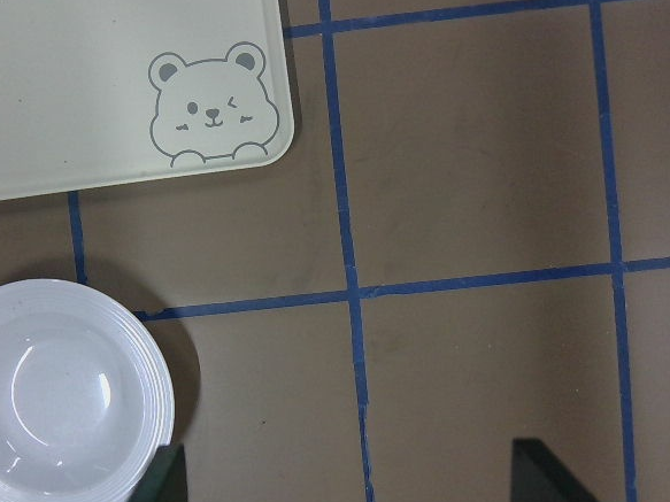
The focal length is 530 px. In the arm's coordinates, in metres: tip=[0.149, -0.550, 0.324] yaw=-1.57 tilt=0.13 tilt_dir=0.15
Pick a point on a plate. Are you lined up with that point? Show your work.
Plate: pixel (52, 416)
Going straight down, the gripper lands at: (327, 329)
Gap right in the picture: about -0.256 m
Gap up in the picture: about -0.077 m
Picture right, in the arm's axes = (cos(yaw), sin(yaw)) = (cos(-1.57), sin(-1.57)) = (0.001, -1.000)
Picture up, in the arm's axes = (-sin(yaw), cos(yaw)) = (1.000, 0.001)
Move = gap right * picture right + gap up * picture up = -0.256 * (0.001, -1.000) + (-0.077) * (1.000, 0.001) = (-0.077, 0.256) m
Target = tip + move = (0.149, -0.550) + (-0.077, 0.256) = (0.072, -0.294) m
Length of the move = sqrt((-0.077)^2 + 0.256^2) = 0.267 m
Lined up (within 0.02 m)? 0.267 >= 0.02, so no
